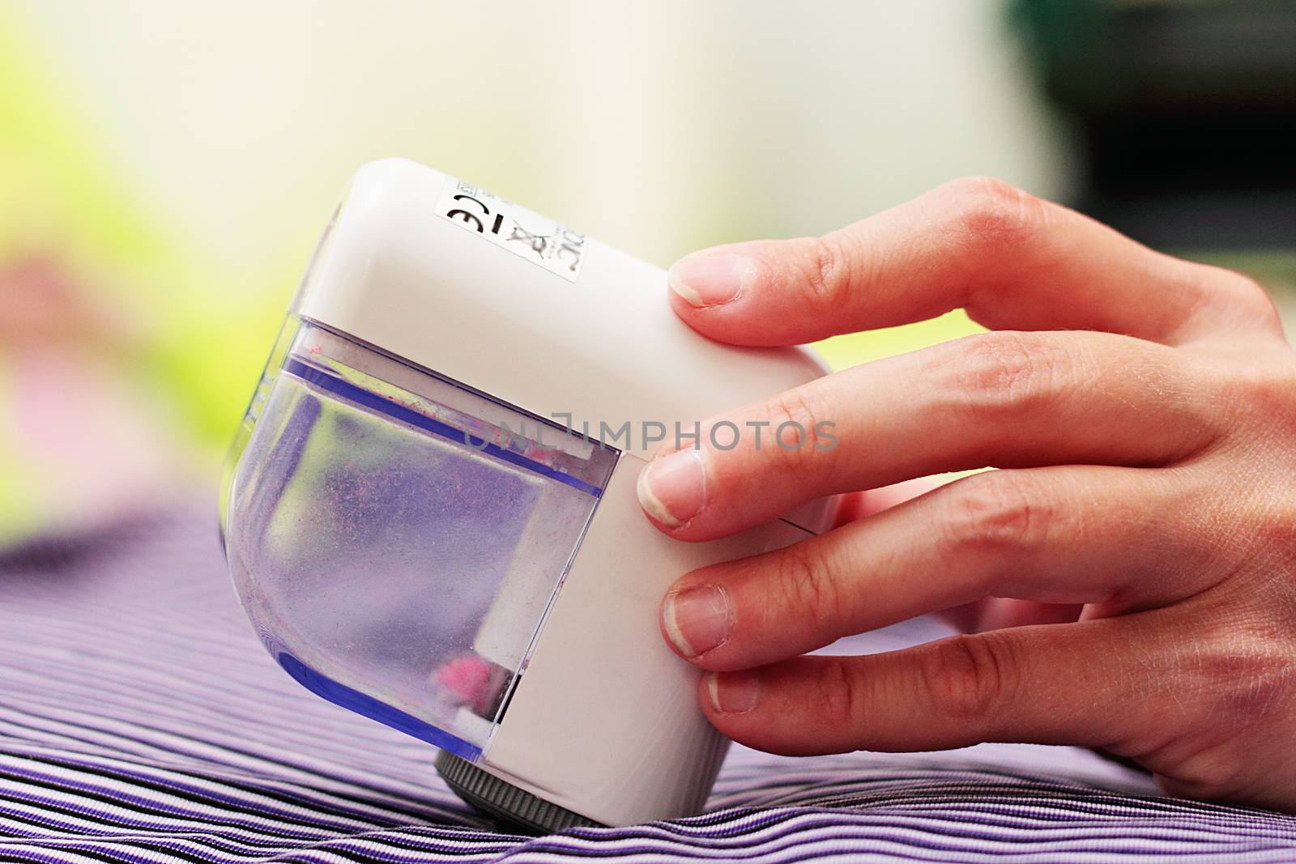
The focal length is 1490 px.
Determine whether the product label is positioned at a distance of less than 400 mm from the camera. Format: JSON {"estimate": true}
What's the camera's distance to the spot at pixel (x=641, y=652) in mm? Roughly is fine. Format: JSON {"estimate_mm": 197}
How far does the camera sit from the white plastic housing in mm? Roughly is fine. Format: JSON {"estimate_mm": 197}
